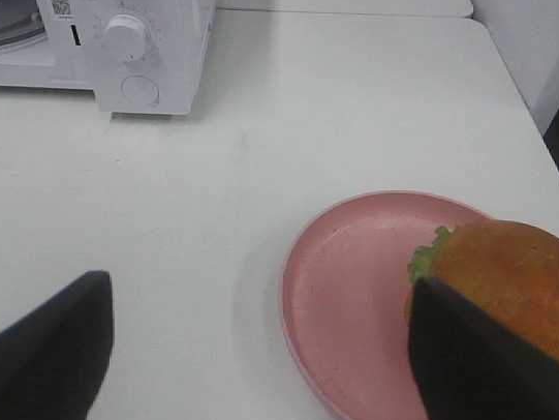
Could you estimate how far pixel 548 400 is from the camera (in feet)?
0.250

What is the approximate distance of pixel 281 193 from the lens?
459 mm

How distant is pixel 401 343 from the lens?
367 millimetres

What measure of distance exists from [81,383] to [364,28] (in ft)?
2.014

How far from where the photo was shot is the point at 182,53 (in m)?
0.450

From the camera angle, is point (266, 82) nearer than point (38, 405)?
No

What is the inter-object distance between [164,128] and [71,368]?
0.436 m

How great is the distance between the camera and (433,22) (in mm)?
652

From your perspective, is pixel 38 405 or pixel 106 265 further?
pixel 106 265

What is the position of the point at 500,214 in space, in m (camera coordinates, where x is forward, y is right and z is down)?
(0.455, 0.190, 0.003)

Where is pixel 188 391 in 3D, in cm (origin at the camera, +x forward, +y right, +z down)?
(34.6, -5.9, 11.7)

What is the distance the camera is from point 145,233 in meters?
0.425

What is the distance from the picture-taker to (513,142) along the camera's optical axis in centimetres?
51.6

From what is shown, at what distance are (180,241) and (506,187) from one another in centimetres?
29.5

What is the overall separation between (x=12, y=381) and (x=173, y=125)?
18.05 inches

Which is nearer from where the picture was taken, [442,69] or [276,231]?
[276,231]

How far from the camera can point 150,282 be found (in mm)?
396

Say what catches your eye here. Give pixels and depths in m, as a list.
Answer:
- burger (509, 289): 0.268 m
- pink plate (349, 299): 0.386 m
